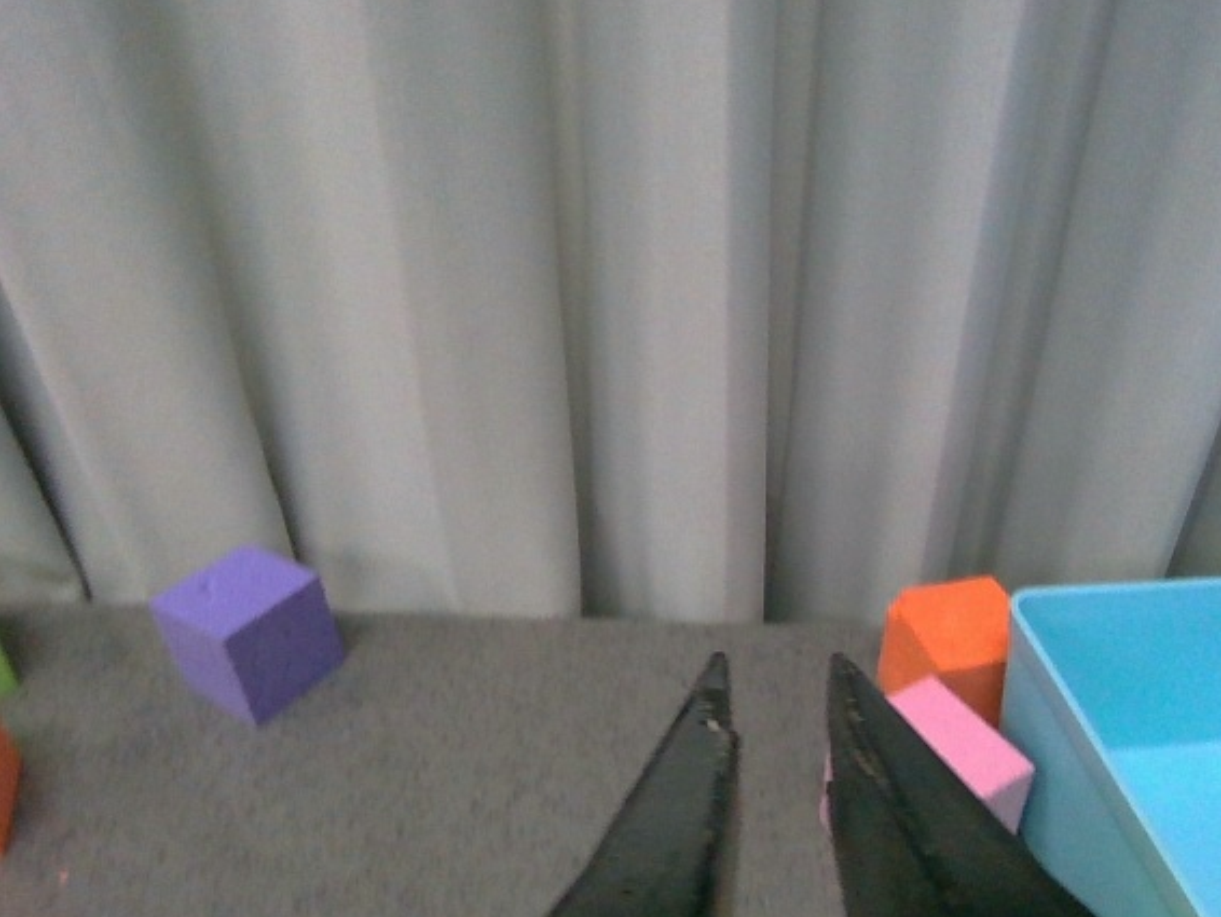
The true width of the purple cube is 9 centimeters.
